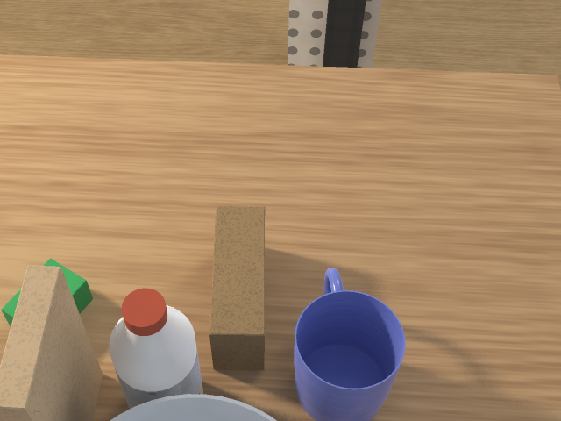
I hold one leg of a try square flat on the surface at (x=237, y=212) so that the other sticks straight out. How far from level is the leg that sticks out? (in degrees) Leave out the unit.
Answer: 90
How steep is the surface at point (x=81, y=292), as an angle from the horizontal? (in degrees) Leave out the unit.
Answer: 89
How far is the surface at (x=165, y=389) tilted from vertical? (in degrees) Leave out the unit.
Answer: 0
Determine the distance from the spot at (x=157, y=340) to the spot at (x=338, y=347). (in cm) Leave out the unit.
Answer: 20.7
